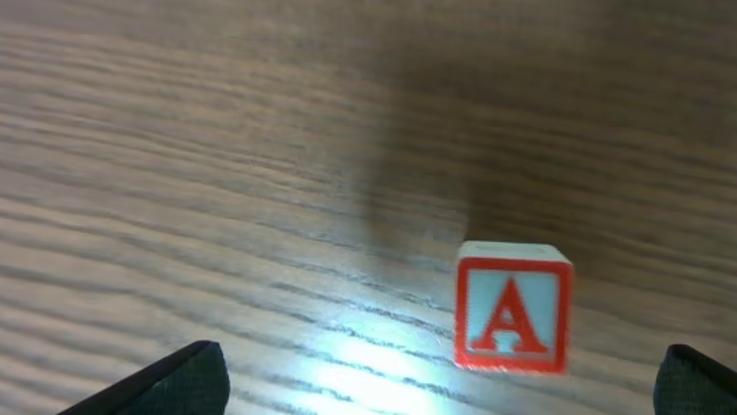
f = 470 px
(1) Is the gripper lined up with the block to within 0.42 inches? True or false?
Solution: false
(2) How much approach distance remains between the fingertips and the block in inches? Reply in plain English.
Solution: Along where the gripper points, the separation between its tips and the block is 1.1 inches.
